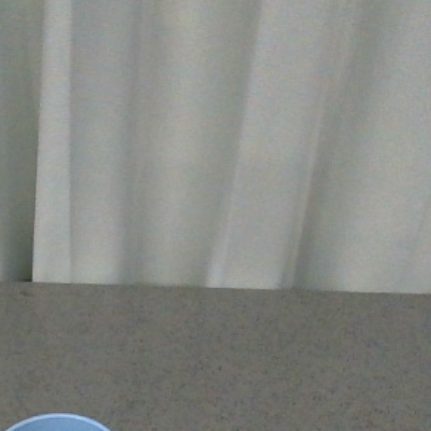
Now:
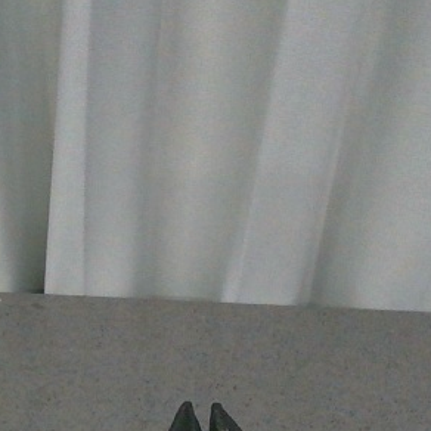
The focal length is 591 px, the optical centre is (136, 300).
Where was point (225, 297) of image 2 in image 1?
[210, 282]
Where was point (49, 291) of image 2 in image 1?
[37, 279]
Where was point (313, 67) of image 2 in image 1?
[291, 53]
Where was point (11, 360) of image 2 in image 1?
[0, 346]
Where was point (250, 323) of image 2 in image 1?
[234, 307]
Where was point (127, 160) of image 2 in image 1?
[111, 148]
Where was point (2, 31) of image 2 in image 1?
out of view
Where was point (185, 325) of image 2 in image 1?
[171, 310]
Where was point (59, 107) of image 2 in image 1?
[43, 96]
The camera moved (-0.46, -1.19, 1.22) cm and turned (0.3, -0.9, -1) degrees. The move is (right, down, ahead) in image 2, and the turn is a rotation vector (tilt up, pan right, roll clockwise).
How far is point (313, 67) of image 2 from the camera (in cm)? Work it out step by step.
In image 1: (291, 53)
Lens distortion: small
With the camera's turn undone = (291, 53) rotated by (-0.3, 0.9, 1) degrees = (305, 58)
Disparity in y = 58 - 67 = -9 px, too small to triangulate
Estimated depth ≈ 53.8 cm
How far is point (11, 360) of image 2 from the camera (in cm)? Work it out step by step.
In image 1: (0, 346)
Lens distortion: small
With the camera's turn undone = (0, 346) rotated by (-0.3, 0.9, 1) degrees = (9, 347)
Disparity in y = 347 - 360 = -13 px
Pixels from centre = 347 - 300 = 47 px
Depth = (focal length × move down - pixels from centre × move ahead) / disparity = (591 × (-1.19) - 47 × 1.22) / (-13) = (-703.29 - 57.34) / (-13) = -760.63 / (-13) = 58.5 cm
